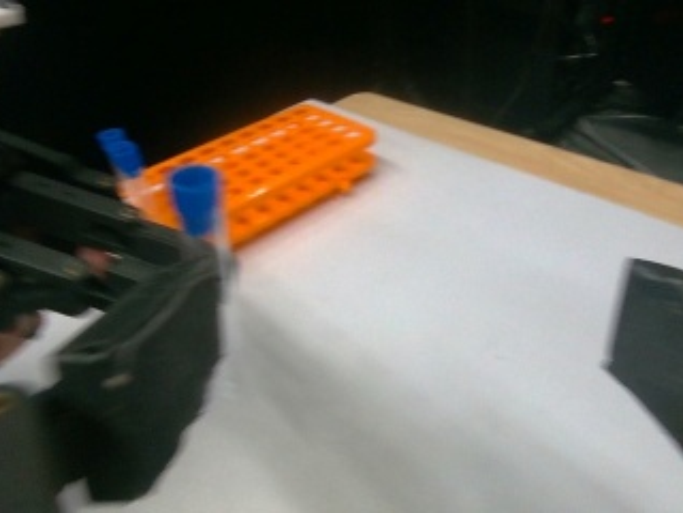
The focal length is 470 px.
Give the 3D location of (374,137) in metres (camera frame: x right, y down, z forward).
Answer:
(0.033, -0.115, 0.448)

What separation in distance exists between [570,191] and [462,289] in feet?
0.536

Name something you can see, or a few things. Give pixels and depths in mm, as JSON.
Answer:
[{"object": "orange rack", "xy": [269, 165], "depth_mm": 424}]

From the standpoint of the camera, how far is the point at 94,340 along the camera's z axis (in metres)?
0.063

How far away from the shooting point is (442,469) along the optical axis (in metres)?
0.243

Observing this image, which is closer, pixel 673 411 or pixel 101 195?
pixel 673 411

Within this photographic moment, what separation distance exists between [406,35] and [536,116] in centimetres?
52.5

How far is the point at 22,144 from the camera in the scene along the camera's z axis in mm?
196

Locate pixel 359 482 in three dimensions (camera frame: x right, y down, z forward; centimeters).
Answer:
(1.0, 11.9, 24.4)

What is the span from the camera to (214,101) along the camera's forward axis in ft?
3.660

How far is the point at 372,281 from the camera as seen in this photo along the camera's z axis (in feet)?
1.180

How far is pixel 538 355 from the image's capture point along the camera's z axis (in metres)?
0.286

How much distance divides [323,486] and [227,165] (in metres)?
0.299

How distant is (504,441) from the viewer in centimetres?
24.8

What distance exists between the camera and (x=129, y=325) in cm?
6.5

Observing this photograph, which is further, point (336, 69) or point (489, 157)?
point (336, 69)

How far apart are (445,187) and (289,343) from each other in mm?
223
